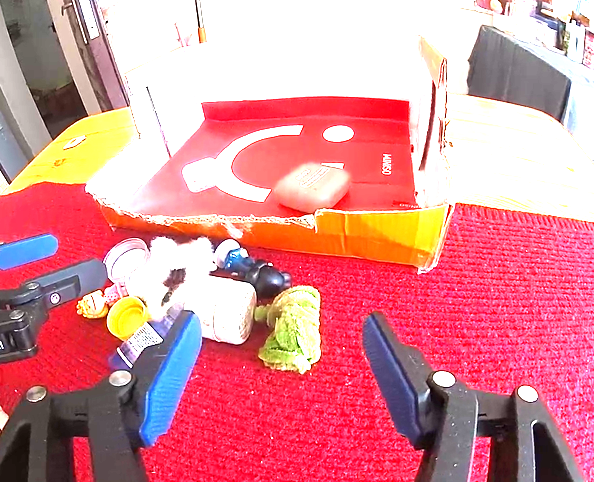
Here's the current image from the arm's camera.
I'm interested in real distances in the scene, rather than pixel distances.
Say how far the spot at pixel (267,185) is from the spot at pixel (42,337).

23.7 centimeters.

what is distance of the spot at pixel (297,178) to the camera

23.3 centimeters.

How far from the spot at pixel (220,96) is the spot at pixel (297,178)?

19.9 centimeters.

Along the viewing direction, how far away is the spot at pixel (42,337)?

17.5 centimeters.

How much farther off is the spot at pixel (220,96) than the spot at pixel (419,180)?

9.7 centimeters.

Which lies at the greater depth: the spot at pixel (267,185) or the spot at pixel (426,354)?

The spot at pixel (267,185).

